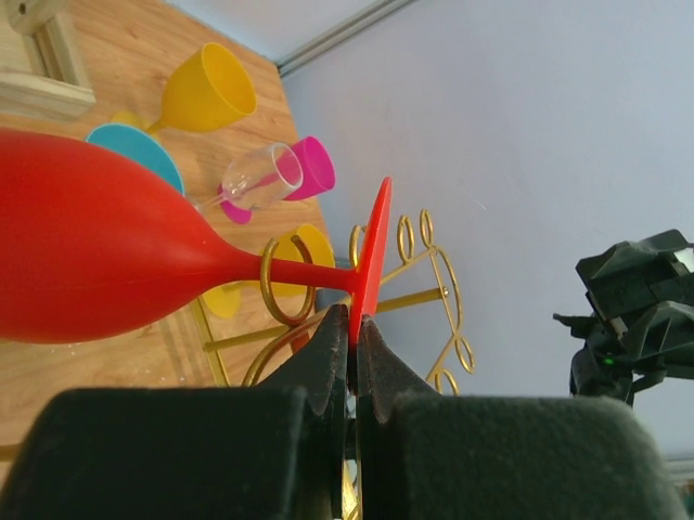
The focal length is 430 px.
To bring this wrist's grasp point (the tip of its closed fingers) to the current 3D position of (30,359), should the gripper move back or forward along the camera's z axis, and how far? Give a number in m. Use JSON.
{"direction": "forward", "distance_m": 0.218}

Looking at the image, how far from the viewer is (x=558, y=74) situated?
0.77 m

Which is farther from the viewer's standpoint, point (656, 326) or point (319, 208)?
point (319, 208)

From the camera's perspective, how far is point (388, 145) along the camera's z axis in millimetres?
922

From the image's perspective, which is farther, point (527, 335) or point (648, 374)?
point (527, 335)

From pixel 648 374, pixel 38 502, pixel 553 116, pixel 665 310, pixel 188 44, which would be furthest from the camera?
pixel 553 116

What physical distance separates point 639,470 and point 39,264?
146 mm

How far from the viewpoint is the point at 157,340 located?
1.588ft

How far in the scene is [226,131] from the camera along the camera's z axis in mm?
715

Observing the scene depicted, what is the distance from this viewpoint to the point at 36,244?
122 millimetres

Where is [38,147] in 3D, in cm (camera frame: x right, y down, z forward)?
(-10.1, -3.7, 13.4)

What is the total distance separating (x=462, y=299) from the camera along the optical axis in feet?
2.89

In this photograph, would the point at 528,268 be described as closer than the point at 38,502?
No

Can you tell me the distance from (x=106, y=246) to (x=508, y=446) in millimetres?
133

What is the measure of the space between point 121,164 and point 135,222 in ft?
0.09

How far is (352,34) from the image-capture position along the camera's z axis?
92.1cm

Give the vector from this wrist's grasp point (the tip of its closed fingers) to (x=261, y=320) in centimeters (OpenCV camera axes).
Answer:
(-14.2, 6.9, 50.9)

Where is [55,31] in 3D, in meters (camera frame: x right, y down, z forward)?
(-0.308, -0.240, 0.433)

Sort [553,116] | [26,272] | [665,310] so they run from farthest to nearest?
[553,116] → [665,310] → [26,272]

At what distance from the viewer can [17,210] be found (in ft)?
0.40

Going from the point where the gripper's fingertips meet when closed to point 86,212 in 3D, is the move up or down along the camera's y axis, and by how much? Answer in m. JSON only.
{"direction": "up", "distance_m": 0.034}

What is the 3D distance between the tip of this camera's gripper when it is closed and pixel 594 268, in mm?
323

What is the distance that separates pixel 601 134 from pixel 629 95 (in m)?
0.07

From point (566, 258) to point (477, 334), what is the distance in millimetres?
228

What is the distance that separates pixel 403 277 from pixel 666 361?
0.54m

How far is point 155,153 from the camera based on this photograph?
0.35m

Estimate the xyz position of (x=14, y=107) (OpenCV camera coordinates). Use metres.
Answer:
(-0.328, -0.151, 0.405)
